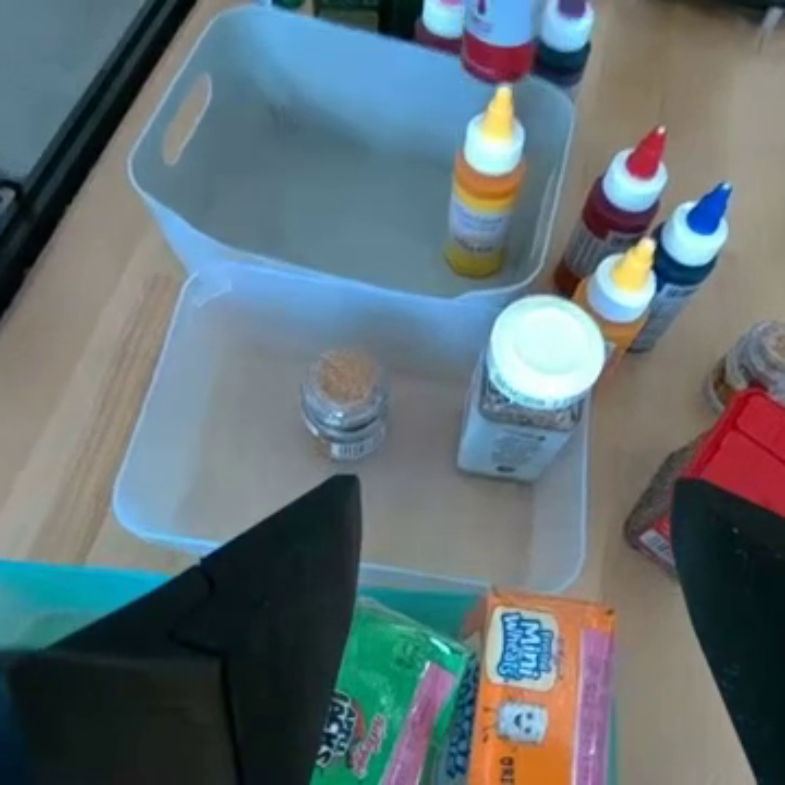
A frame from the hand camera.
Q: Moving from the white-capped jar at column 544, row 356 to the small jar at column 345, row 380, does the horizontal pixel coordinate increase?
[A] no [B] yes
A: A
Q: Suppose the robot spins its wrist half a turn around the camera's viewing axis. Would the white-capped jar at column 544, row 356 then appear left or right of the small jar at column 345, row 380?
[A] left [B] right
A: A
